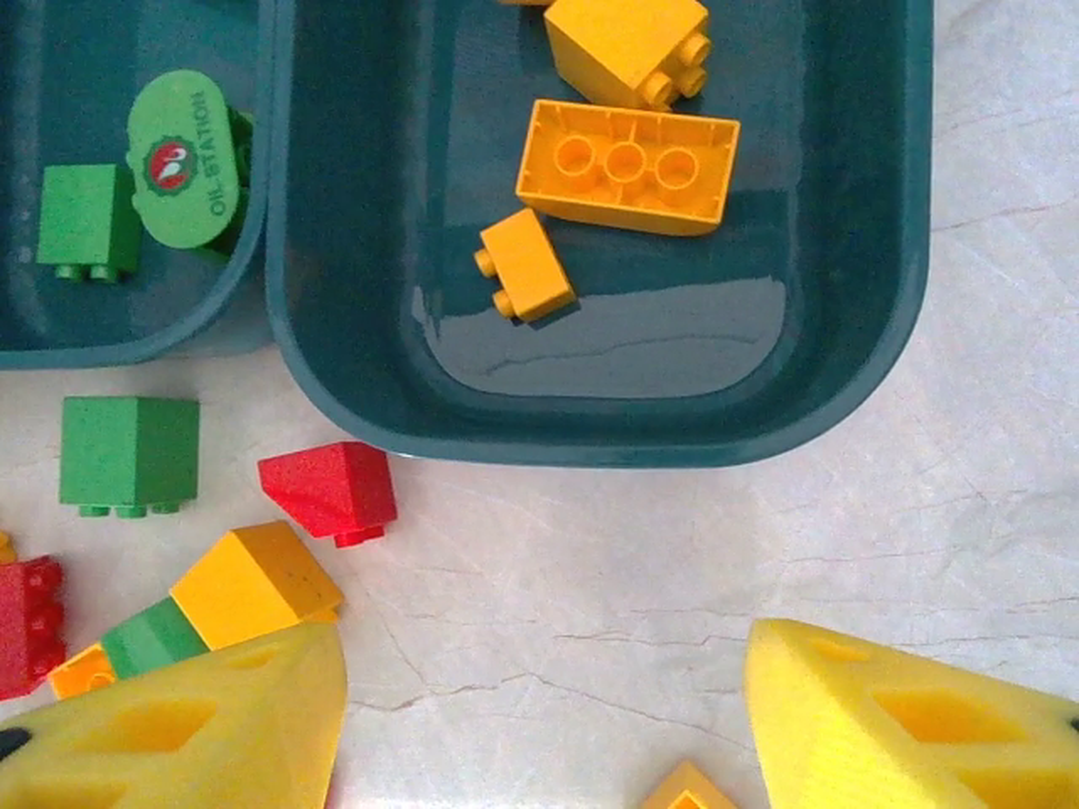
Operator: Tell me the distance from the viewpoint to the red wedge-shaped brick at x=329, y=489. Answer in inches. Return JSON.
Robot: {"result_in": 8.3}
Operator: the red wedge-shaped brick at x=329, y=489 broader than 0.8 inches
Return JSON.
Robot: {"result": true}
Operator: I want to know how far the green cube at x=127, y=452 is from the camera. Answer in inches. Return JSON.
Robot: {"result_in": 8.9}
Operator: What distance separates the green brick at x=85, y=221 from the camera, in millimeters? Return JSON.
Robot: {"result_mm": 249}
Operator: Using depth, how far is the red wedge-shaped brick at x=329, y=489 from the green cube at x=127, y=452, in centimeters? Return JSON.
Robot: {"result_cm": 7.8}
